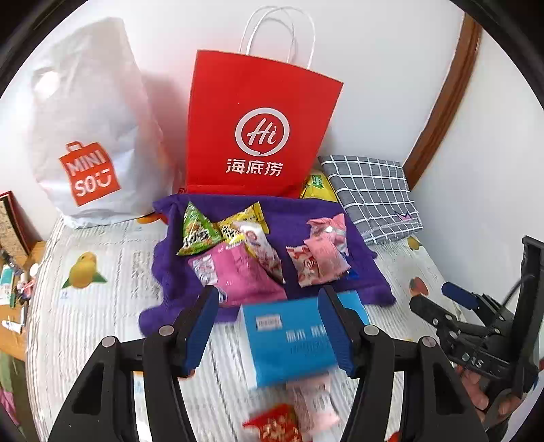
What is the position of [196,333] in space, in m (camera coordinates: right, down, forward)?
(-0.030, 0.041, 0.077)

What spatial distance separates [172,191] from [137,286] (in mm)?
179

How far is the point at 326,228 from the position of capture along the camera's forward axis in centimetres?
33.5

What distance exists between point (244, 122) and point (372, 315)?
362 millimetres

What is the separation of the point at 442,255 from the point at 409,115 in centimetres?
46.8

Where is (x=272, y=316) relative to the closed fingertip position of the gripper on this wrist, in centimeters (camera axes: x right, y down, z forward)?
(0.4, 4.7, 7.3)

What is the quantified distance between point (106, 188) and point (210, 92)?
199 millimetres

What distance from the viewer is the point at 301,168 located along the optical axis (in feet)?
1.20

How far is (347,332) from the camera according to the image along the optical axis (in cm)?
7.4

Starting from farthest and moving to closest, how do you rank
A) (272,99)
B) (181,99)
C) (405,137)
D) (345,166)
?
(405,137)
(345,166)
(181,99)
(272,99)

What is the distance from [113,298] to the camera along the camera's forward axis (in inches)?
8.41

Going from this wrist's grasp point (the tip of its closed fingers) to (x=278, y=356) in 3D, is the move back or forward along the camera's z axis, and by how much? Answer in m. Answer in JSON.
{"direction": "forward", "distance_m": 0.046}

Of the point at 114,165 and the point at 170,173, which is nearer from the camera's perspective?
the point at 114,165

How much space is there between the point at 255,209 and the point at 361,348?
25.5 centimetres

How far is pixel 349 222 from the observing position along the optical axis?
1.294 ft

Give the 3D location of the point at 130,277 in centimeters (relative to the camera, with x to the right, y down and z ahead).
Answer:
(-19.4, 5.7, 24.2)

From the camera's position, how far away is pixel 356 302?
0.791 ft

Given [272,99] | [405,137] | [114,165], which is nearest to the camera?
[114,165]

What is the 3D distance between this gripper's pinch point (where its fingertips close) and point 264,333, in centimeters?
8.4

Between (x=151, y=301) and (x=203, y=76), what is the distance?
29.7 centimetres

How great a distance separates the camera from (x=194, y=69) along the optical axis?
0.623 ft

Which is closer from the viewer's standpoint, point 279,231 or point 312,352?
point 312,352

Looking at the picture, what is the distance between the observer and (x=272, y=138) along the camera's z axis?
0.990 ft

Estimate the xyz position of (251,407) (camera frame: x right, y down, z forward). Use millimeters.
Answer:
(-20, 191, 176)

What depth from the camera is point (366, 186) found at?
0.48 m

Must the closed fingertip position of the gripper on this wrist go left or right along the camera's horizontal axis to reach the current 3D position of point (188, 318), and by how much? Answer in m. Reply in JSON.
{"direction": "left", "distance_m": 0.035}
